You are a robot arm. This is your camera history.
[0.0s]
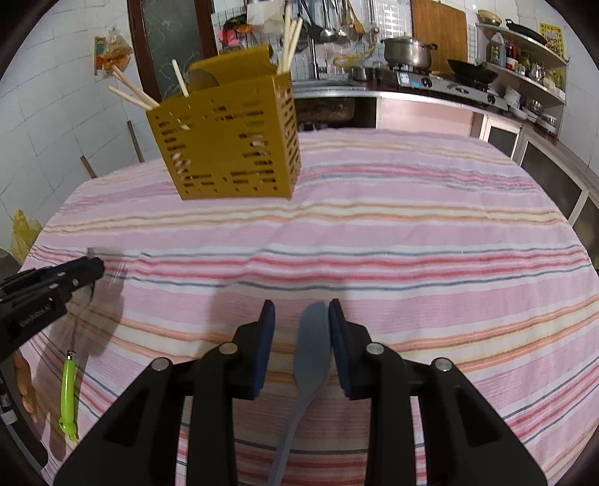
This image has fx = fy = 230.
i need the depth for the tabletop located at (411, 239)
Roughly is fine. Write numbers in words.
One hundred seventy-seven millimetres
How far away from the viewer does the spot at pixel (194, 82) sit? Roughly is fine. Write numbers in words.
Two hundred thirteen millimetres
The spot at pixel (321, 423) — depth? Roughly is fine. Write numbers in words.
Ninety-six millimetres
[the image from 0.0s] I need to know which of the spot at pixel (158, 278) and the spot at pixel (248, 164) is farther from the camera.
The spot at pixel (248, 164)
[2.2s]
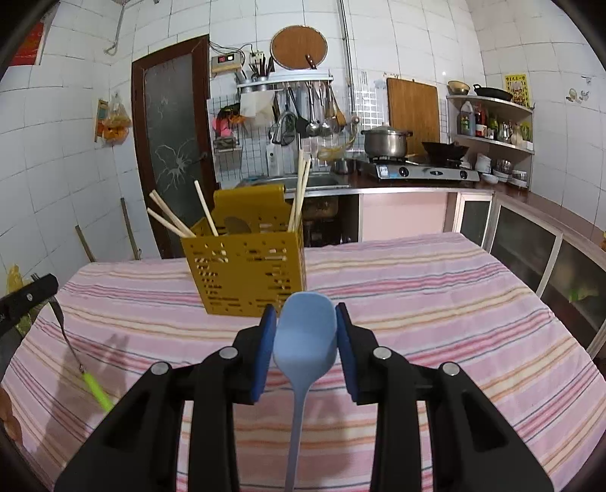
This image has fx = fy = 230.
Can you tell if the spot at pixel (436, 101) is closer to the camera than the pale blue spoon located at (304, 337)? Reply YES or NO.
NO
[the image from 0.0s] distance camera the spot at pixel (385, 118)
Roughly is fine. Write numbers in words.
Eight hundred thirty-three millimetres
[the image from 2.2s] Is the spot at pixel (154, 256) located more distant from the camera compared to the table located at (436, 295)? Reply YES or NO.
YES
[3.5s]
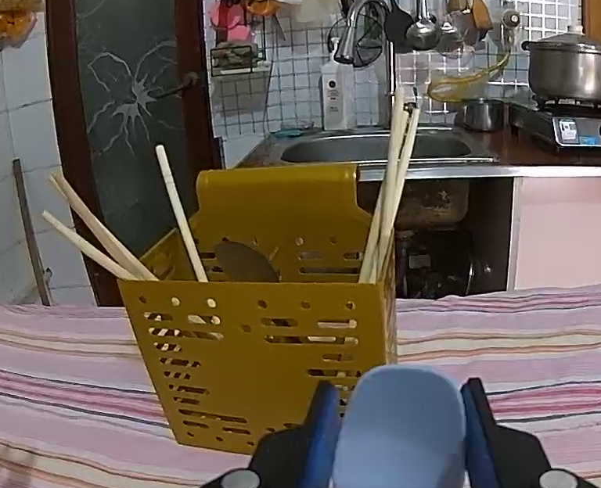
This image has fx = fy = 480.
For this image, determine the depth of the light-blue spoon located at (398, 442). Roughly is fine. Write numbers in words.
Ninety-nine millimetres
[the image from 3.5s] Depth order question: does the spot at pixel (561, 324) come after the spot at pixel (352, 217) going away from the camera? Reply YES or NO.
YES
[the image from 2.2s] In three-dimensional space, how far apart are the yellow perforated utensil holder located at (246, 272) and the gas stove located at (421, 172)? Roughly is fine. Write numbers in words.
One thousand ninety-seven millimetres
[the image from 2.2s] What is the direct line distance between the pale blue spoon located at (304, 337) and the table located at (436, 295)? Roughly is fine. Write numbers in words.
Two hundred ninety-one millimetres
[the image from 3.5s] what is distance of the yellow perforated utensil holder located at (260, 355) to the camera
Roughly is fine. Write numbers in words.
Two hundred fifty-seven millimetres
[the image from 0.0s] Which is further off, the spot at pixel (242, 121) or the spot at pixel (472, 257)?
The spot at pixel (242, 121)
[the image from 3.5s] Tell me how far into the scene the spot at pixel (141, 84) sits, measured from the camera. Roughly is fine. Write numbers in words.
One thousand five hundred forty-four millimetres
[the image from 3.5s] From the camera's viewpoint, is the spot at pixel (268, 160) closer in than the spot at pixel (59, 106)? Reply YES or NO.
YES
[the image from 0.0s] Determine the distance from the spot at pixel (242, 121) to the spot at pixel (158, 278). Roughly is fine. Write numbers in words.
One hundred sixty-two millimetres
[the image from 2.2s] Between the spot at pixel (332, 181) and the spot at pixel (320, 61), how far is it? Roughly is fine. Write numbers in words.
Eight hundred seventy-six millimetres
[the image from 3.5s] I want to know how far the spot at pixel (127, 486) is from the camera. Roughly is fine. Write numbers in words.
Two hundred seventy-one millimetres
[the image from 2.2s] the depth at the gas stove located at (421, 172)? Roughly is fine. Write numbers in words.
One thousand forty-five millimetres
